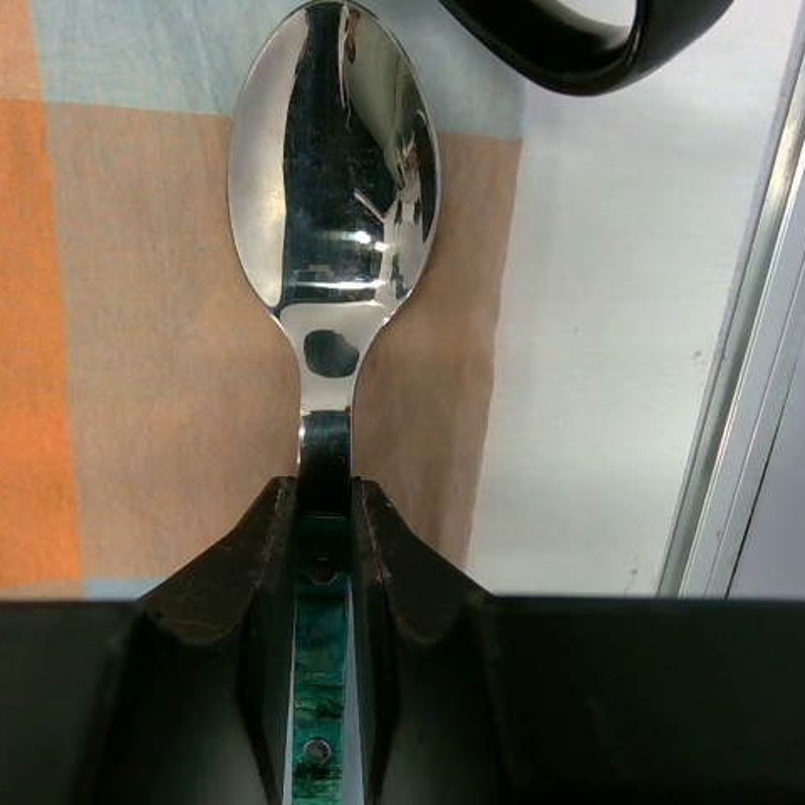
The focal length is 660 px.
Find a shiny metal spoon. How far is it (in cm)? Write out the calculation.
Pixel: (334, 163)
Edges: (240, 257), (426, 257)
Apparent size = 426 - 240 = 186 px
Actual size ≈ 3.6 cm
Distance from the camera = focal length · actual size / apparent size = 660 · 3.6 / 186 = 12.8 cm
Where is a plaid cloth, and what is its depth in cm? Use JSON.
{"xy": [77, 378], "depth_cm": 14.0}
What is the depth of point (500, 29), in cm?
10.9
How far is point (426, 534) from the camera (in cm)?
16.6
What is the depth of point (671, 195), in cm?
15.3
